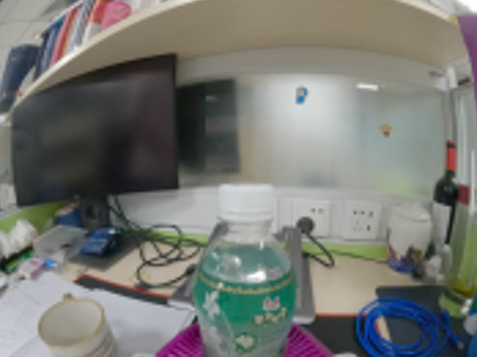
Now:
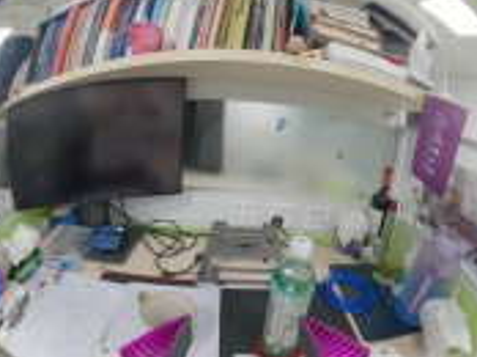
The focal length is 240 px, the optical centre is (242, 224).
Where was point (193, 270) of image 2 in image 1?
[175, 284]
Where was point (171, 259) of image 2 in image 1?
[157, 269]
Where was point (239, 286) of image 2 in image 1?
hidden
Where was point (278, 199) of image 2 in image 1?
[305, 194]
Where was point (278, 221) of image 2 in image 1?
[306, 225]
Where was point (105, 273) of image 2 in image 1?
[81, 276]
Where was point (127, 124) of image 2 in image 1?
[115, 111]
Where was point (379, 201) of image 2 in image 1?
[445, 192]
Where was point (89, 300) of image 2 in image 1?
[49, 300]
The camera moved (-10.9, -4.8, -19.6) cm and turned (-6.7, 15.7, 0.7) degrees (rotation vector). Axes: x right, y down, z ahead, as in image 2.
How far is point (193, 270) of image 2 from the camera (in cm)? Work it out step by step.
Match in image 1: (175, 284)
Lens distortion: small
Without the rotation = (175, 284) rotated by (6.7, -15.7, -0.7) degrees = (99, 262)
Disparity in x = 99 - 193 = -94 px
Pixels from centre = 99 - 242 = -143 px
Depth = (focal length * move right - pixels from centre * move ahead) / disparity = (240 * (-10.9) - (-143) * (-19.6)) / (-94) = (-2616 - 2802.8) / (-94) = -5418.8 / (-94) = 57.6 cm
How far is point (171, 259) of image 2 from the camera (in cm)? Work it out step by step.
Match in image 1: (157, 269)
Lens distortion: small
Without the rotation = (157, 269) rotated by (6.7, -15.7, -0.7) degrees = (75, 246)
Disparity in x = 75 - 171 = -96 px
Pixels from centre = 75 - 242 = -167 px
Depth = (focal length * move right - pixels from centre * move ahead) / disparity = (240 * (-10.9) - (-167) * (-19.6)) / (-96) = (-2616 - 3273.2) / (-96) = -5889.2 / (-96) = 61.3 cm
